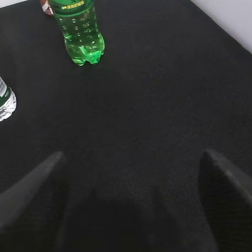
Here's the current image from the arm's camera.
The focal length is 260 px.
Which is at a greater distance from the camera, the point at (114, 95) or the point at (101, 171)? point at (114, 95)
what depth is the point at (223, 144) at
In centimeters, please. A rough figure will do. 28
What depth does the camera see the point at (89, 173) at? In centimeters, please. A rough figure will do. 28
